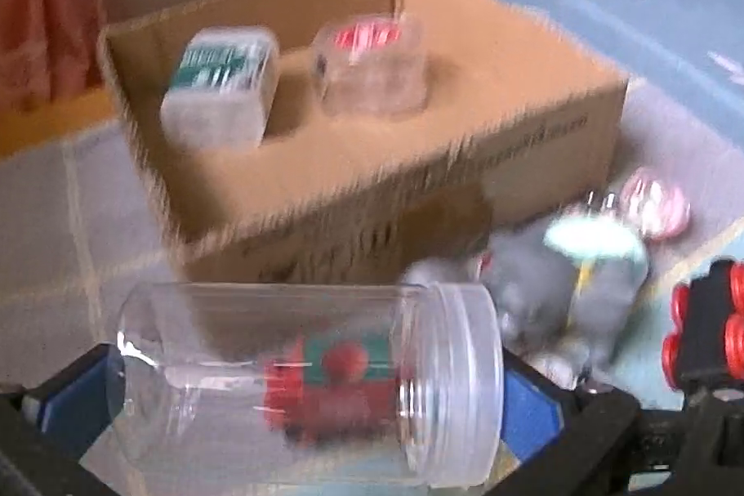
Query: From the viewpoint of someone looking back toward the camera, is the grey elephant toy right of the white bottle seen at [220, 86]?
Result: No
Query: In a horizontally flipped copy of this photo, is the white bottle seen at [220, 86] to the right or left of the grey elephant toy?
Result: Right
